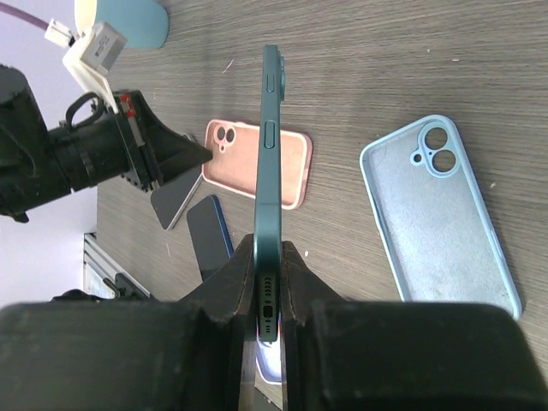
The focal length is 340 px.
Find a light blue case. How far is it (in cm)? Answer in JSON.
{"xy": [442, 246], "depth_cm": 24.4}
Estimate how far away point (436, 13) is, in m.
0.237
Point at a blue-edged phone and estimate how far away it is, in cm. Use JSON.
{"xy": [267, 237], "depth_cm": 10.1}
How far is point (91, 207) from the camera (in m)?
0.807
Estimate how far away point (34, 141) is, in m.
0.255
